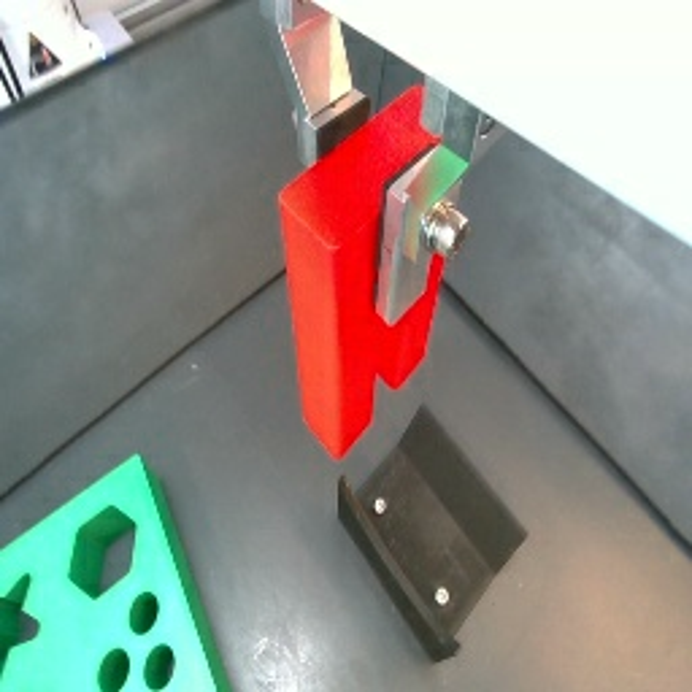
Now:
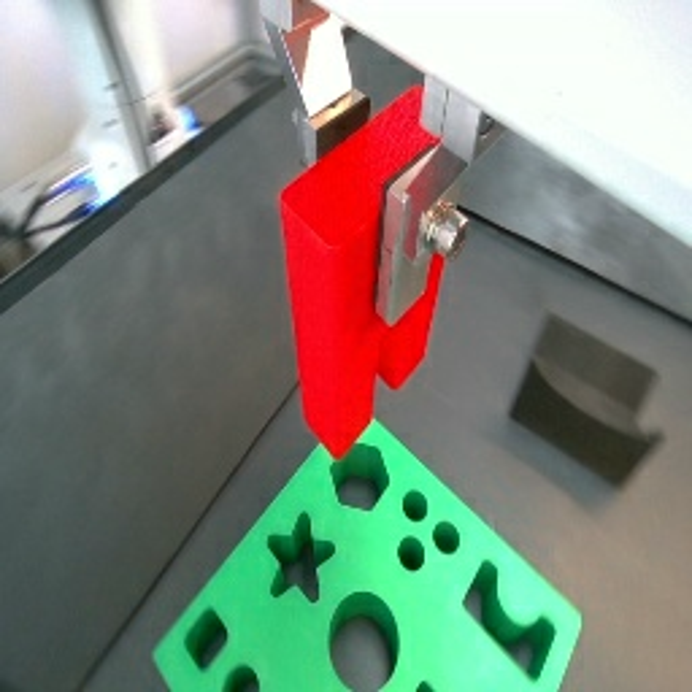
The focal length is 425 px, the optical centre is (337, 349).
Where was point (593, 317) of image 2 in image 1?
[498, 419]
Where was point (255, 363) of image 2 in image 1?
[65, 369]
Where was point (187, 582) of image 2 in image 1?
out of view
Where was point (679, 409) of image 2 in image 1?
[556, 582]
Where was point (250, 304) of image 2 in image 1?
[65, 302]
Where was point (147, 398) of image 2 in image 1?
out of view
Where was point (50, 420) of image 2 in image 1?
out of view
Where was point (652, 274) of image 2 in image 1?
[589, 388]
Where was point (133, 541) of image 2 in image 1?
out of view
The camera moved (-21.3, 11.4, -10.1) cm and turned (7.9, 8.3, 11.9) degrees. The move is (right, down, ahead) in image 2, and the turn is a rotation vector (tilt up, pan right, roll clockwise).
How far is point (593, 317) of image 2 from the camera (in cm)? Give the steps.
In image 1: (498, 419)
Lens distortion: small, but non-square pixels can throw off triangulation
Depth by eye: about 53.6 cm
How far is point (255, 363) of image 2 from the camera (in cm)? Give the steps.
In image 1: (65, 369)
Lens distortion: small
Without the rotation = (65, 369) rotated by (-7.9, -8.3, -11.9) degrees = (-22, 505)
Disparity in x = -22 - 255 = -277 px
Pixels from centre = -22 - 337 = -359 px
Depth = (focal length * move right - pixels from centre * move ahead) / disparity = (425 * (-21.3) - (-359) * (-10.1)) / (-277) = (-9052.5 - 3625.9) / (-277) = -12678.4 / (-277) = 45.8 cm
